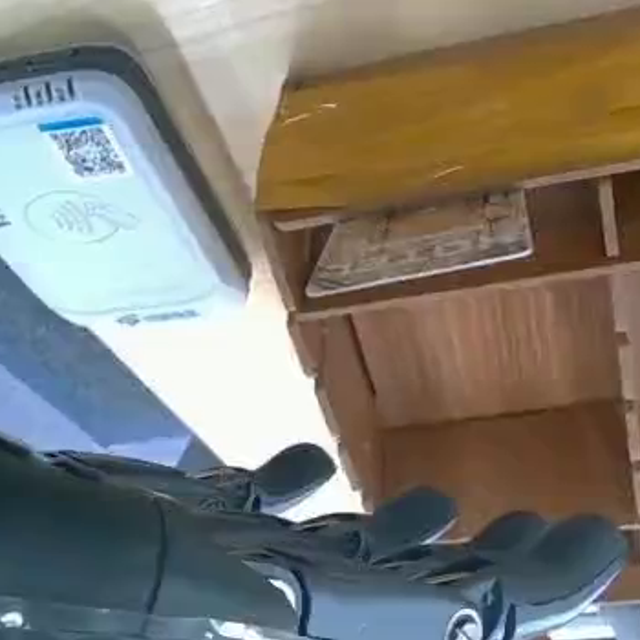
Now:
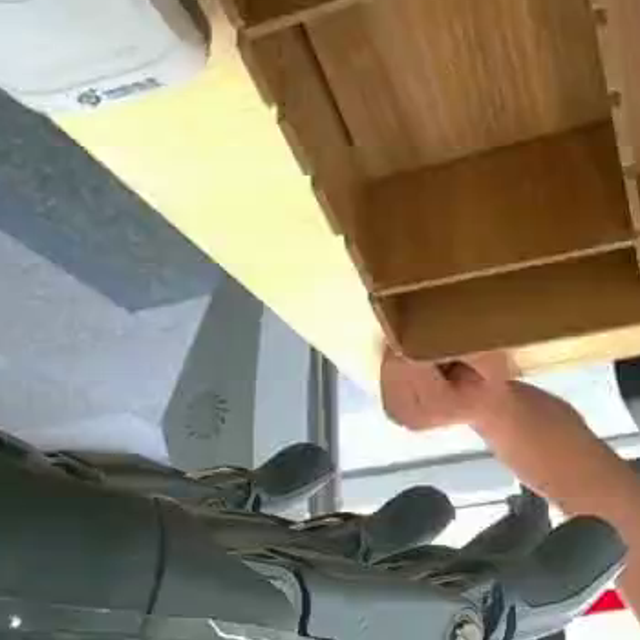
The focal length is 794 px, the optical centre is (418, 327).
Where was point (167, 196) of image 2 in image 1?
[180, 393]
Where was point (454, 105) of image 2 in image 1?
[475, 372]
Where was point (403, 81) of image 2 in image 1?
[430, 348]
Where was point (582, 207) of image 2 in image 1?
[589, 484]
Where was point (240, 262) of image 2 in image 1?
[240, 452]
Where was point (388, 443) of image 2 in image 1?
hidden
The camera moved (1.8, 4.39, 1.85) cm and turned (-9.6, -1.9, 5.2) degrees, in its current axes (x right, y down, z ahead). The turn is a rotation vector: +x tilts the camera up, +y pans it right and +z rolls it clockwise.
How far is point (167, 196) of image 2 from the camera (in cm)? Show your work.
Match in image 1: (180, 393)
Lens distortion: small
Without the rotation = (180, 393) rotated by (9.6, 1.9, -5.2) degrees = (210, 280)
Shift in y = 280 - 196 = 84 px
Pixels from centre = 280 - 327 = -47 px
Depth = (focal length · move down - pixels from centre · move ahead) / shift = (794 · 4.39 - (-47) · 1.85) / 84 = (3485.66 - (-86.95)) / 84 = 3572.61 / 84 = 42.5 cm
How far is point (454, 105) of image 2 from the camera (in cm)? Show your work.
Match in image 1: (475, 372)
Lens distortion: small
Without the rotation = (475, 372) rotated by (9.6, 1.9, -5.2) degrees = (500, 232)
Shift in y = 232 - 105 = 127 px
Pixels from centre = 232 - 327 = -95 px
Depth = (focal length · move down - pixels from centre · move ahead) / shift = (794 · 4.39 - (-95) · 1.85) / 127 = (3485.66 - (-175.75)) / 127 = 3661.41 / 127 = 28.8 cm
